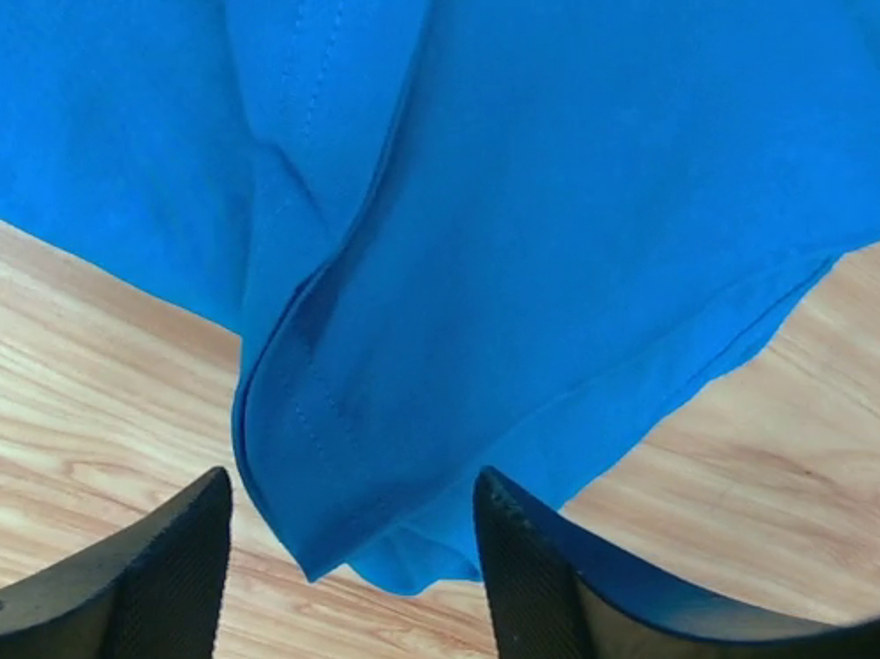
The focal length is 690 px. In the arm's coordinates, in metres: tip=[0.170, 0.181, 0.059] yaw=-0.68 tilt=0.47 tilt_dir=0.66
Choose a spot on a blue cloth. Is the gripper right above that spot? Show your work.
Blue cloth: pixel (485, 215)
Where the gripper would land: (348, 462)
Gap right in the image ≈ 0.033 m
Gap up in the image ≈ 0.055 m
Image right, in the arm's axes = (cos(yaw), sin(yaw)) = (cos(-0.68), sin(-0.68)) = (0.778, -0.629)
Image up, in the arm's axes = (-sin(yaw), cos(yaw)) = (0.629, 0.778)
Move = gap right × image right + gap up × image up = 0.033 × (0.778, -0.629) + 0.055 × (0.629, 0.778) = (0.060, 0.022) m
Target = tip + move = (0.170, 0.181) + (0.060, 0.022) = (0.230, 0.203) m
Distance to move = √(0.060² + 0.022²) = 0.064 m
Lined up (within 0.02 m)? 0.064 ≥ 0.02, so no
